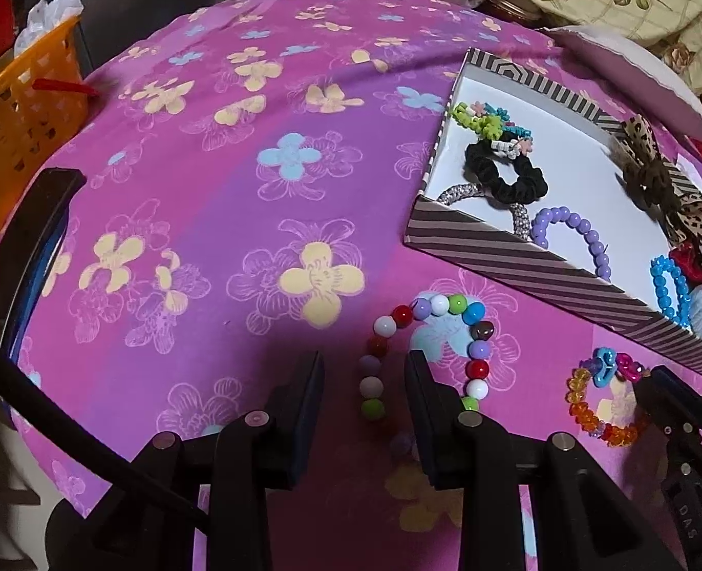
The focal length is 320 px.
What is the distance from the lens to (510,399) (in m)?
0.13

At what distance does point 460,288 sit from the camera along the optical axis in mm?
150

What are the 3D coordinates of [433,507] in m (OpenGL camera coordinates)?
(0.033, -0.094, -0.105)

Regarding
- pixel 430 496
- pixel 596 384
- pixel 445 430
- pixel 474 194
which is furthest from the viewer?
pixel 474 194

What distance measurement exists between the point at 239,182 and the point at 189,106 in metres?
0.10

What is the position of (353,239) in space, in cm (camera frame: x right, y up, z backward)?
(0.1, 2.3, -15.8)

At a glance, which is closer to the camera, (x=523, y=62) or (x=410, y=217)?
(x=410, y=217)

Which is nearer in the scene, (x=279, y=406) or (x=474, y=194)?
(x=279, y=406)

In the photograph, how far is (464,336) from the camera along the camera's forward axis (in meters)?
0.14

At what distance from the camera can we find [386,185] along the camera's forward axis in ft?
0.57

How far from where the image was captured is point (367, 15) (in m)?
0.33

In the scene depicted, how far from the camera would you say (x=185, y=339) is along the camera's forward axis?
131 millimetres

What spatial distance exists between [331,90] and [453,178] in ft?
0.40

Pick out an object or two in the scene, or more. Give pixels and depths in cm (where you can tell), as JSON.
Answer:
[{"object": "pink flowered cloth", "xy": [202, 201], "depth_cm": 16.4}, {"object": "multicoloured round-bead bracelet", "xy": [429, 344]}, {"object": "orange plastic basket", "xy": [1, 139]}]

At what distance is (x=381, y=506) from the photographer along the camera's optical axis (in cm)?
10.5

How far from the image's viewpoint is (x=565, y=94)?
8.30 inches

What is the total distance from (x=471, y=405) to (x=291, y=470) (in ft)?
0.27

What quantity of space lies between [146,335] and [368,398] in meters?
0.11
